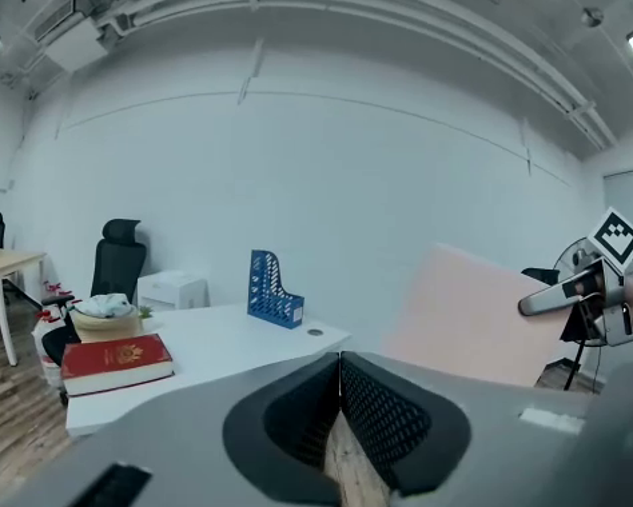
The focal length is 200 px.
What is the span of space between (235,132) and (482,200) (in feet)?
6.13

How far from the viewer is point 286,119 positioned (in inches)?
47.82

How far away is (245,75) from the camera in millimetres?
1192

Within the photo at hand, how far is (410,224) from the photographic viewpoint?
1239 millimetres

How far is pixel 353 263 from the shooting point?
1.26m

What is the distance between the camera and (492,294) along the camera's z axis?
0.21 meters

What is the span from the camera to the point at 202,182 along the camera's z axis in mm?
1243

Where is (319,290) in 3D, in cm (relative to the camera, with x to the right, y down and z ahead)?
(1.9, 23.3, 126.8)

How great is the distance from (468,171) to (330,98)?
3.775 feet

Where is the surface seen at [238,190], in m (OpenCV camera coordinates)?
(-0.506, -0.403, 1.244)

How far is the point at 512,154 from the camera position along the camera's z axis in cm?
118.5

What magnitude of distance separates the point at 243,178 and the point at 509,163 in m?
2.13

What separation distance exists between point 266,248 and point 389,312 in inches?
35.69

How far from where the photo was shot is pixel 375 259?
1.25m

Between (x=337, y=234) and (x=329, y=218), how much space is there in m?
0.11

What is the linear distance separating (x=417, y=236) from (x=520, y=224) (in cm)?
106.7

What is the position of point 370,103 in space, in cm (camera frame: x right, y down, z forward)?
(35.7, -106.7, 119.3)

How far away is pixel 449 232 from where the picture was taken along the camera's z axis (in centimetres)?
123.6
